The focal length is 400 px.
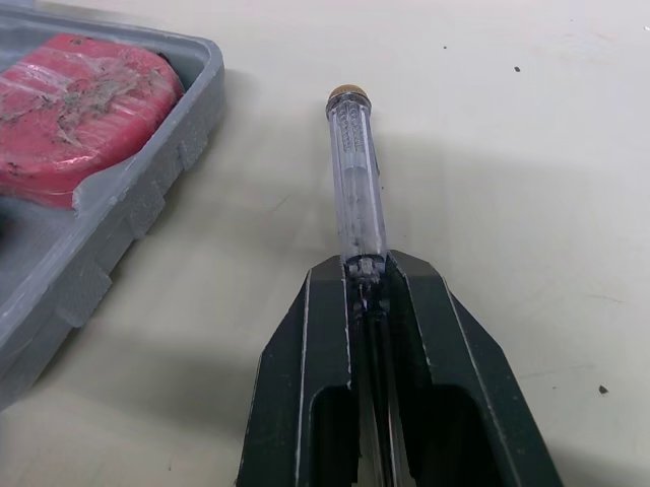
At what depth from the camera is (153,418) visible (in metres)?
0.082

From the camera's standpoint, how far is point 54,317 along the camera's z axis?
3.27 inches

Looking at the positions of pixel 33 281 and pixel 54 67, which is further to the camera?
pixel 54 67

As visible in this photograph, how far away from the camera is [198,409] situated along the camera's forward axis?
8.3 centimetres

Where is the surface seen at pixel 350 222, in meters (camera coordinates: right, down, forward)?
(0.006, -0.005, 0.100)

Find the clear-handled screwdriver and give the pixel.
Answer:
[356,172]

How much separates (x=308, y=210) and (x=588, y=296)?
0.074 metres

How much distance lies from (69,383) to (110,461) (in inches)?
0.77

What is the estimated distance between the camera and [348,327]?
6.9 centimetres

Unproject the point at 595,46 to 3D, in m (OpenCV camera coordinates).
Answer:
(0.104, -0.076, 0.152)

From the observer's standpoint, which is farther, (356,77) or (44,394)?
(356,77)

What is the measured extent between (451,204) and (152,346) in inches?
3.32

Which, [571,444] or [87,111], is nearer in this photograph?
[571,444]

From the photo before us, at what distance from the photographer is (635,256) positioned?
10.2 cm

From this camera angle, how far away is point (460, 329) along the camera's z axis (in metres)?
0.070

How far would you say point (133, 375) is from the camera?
3.40 inches

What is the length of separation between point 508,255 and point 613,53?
10.8 cm

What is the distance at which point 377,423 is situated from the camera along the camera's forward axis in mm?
76
